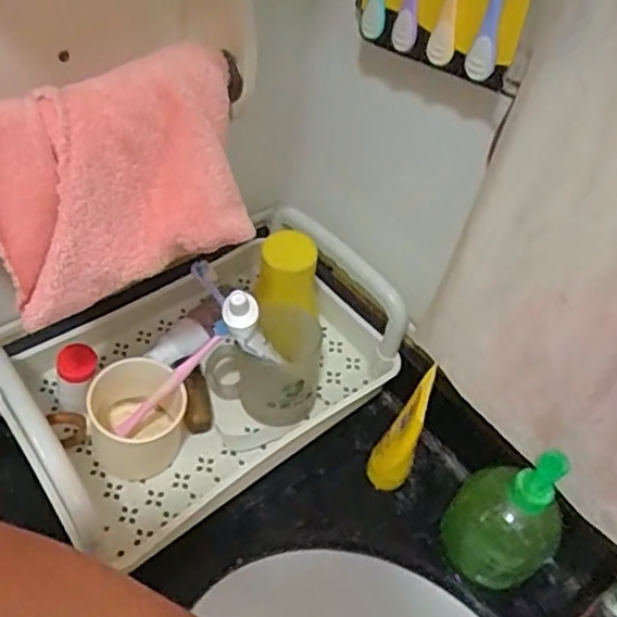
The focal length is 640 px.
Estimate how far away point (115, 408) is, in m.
0.552
